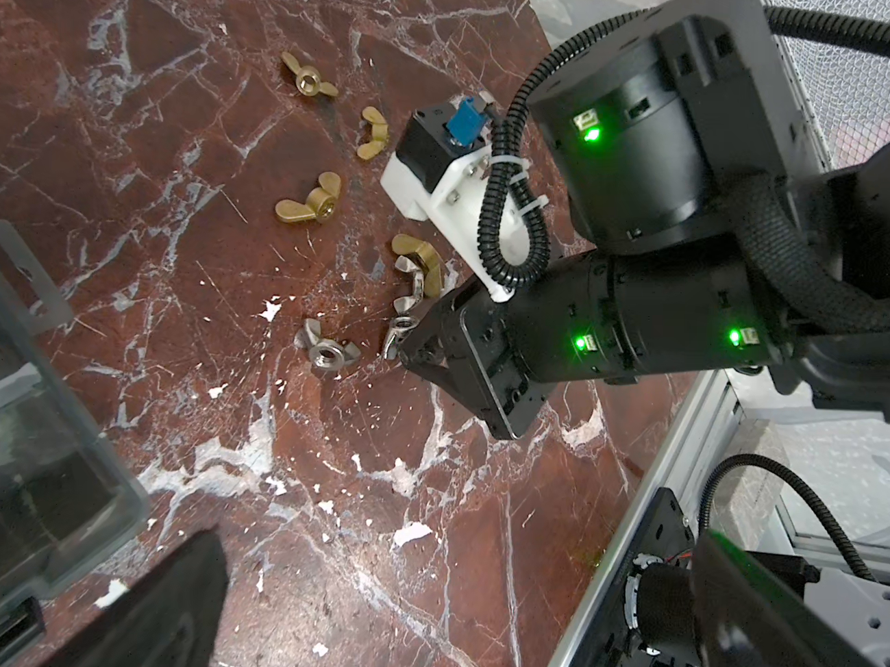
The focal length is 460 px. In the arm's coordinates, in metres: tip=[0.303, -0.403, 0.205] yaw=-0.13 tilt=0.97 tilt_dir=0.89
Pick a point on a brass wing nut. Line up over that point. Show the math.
Brass wing nut: at (322, 203)
Where the gripper would land: (230, 501)
Offset right in the image ≈ 0.024 m
Offset up in the image ≈ 0.157 m
Image right, in the arm's axes = (cos(yaw), sin(yaw)) = (cos(-0.13), sin(-0.13)) = (0.992, -0.130)
Image up, in the arm's axes = (-sin(yaw), cos(yaw)) = (0.130, 0.992)
Move = offset right × image right + offset up × image up = 0.024 × (0.992, -0.130) + 0.157 × (0.130, 0.992) = (0.044, 0.153) m
New position = tip + move = (0.303, -0.403) + (0.044, 0.153) = (0.347, -0.250) m
Distance to move = √(0.044² + 0.153²) = 0.159 m
Lined up already (within 0.02 m)? 0.159 ≥ 0.02, so no
